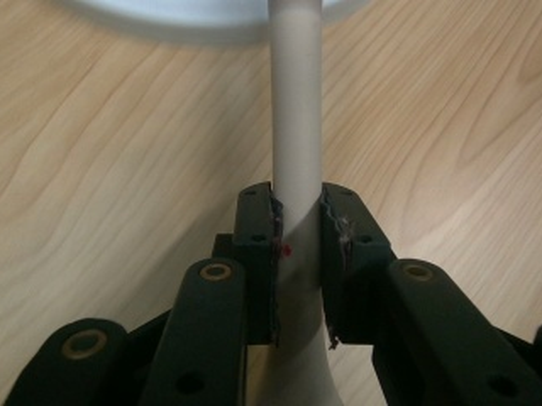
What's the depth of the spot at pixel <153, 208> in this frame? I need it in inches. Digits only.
5.0
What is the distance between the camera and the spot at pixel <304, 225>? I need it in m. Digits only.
0.092
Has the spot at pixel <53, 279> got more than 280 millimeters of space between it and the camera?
No
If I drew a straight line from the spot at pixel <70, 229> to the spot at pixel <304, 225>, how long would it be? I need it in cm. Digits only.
8.3
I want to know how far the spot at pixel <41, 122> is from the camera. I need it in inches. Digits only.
5.2
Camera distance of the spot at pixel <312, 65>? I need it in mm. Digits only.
87
